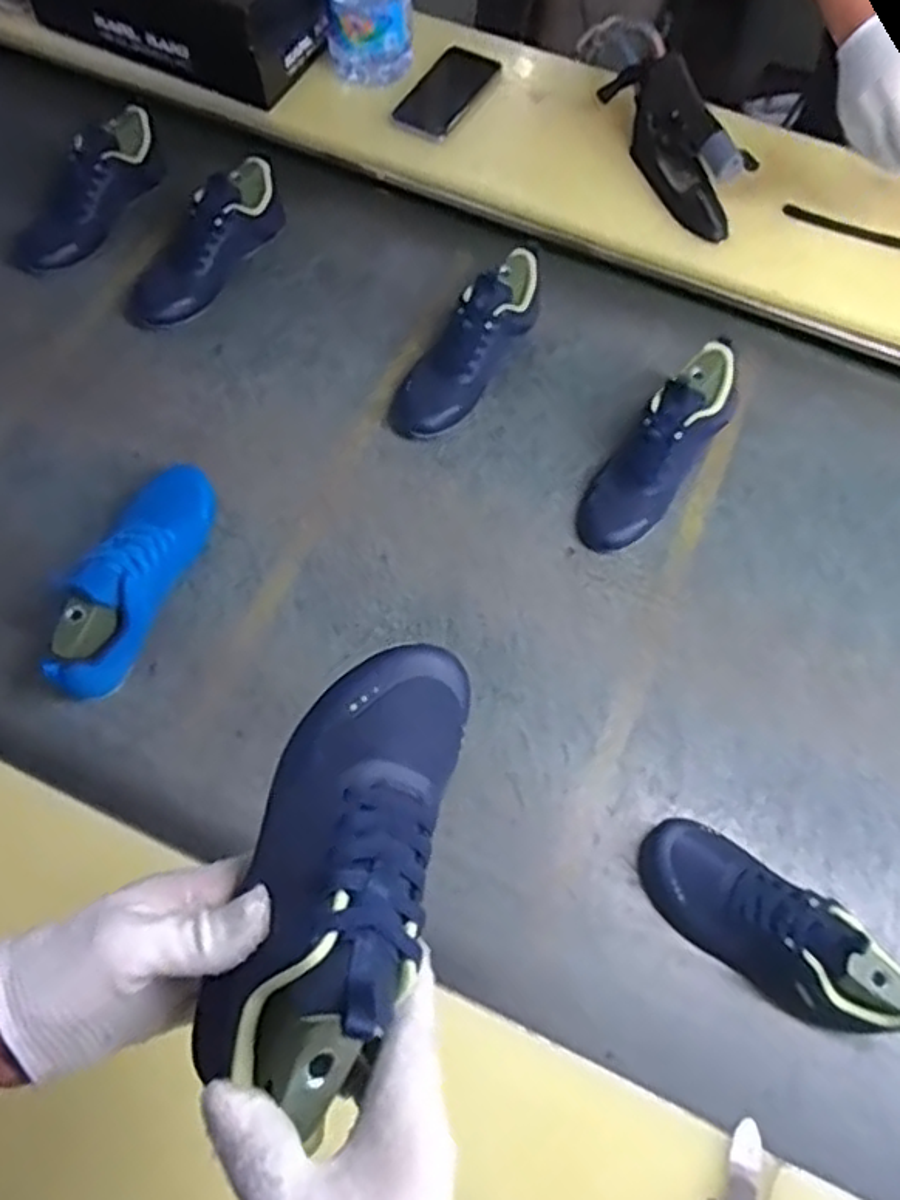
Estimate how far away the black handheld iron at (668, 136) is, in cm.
98.9
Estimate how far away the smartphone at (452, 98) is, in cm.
108.1
